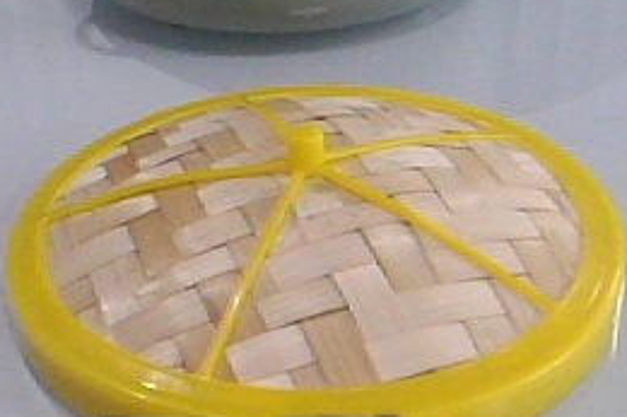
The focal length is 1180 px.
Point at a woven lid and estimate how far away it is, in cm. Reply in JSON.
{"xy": [319, 251], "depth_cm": 38.5}
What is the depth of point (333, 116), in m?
0.47
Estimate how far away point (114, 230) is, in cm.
41.4
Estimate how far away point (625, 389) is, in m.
0.37
